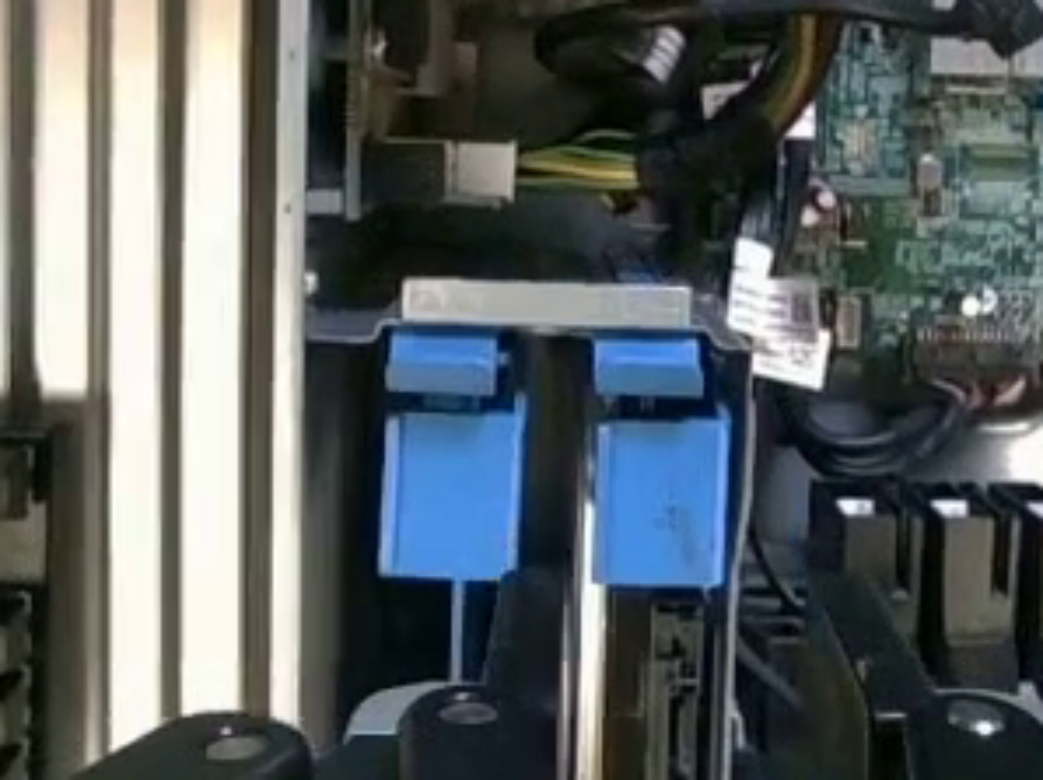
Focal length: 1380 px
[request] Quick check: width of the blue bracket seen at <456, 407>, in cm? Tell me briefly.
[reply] The blue bracket seen at <456, 407> is roughly 2.1 cm across.
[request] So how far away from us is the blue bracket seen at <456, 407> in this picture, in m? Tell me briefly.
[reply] The z-distance from the camera to the blue bracket seen at <456, 407> is 0.215 m.
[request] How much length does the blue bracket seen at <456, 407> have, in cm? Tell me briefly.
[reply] The longest side of the blue bracket seen at <456, 407> is approximately 3.9 cm.
